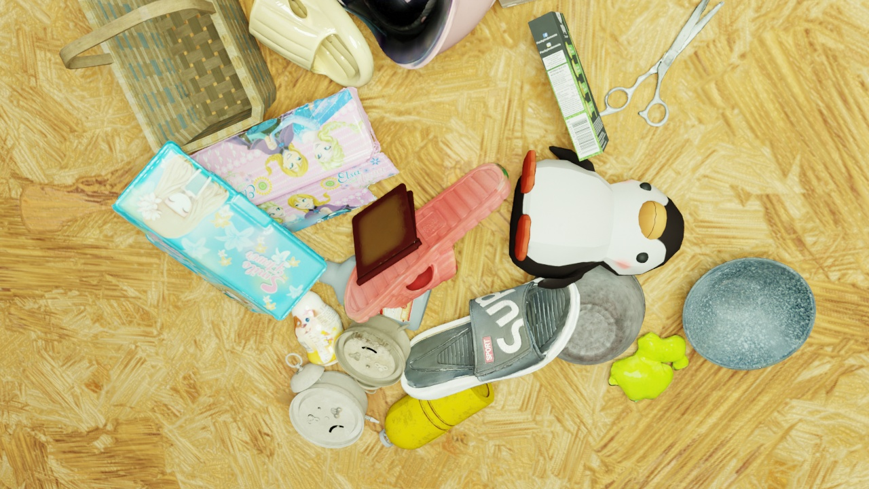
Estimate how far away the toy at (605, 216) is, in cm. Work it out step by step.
Endpoints: (510, 220), (684, 220)
True span ≈ 19.5 cm
Span in the image = 684 − 510 = 174 px
Focal length ≈ 620 px
Distance = focal length × true span ÷ span in the image = 620 × 19.5 ÷ 174 = 69.5 cm
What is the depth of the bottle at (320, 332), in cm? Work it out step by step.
Endpoints: (301, 298), (336, 362)
True span ≈ 9.6 cm
Span in the image = √((336 − 301)² + (362 − 298)²) = 73 px
Distance = focal length × true span ÷ span in the image = 620 × 9.6 ÷ 73 = 81.5 cm
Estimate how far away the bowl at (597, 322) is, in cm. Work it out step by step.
Endpoints: (603, 266), (580, 364)
True span ≈ 12.1 cm
Span in the image = √((603 − 580)² + (364 − 266)²) = 101 px
Distance = focal length × true span ÷ span in the image = 620 × 12.1 ÷ 101 = 74.3 cm
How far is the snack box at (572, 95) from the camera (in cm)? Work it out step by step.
Endpoints: (543, 15), (596, 154)
True span ≈ 15.7 cm
Span in the image = √((596 − 543)² + (154 − 15)²) = 149 px
Distance = focal length × true span ÷ span in the image = 620 × 15.7 ÷ 149 = 65.3 cm
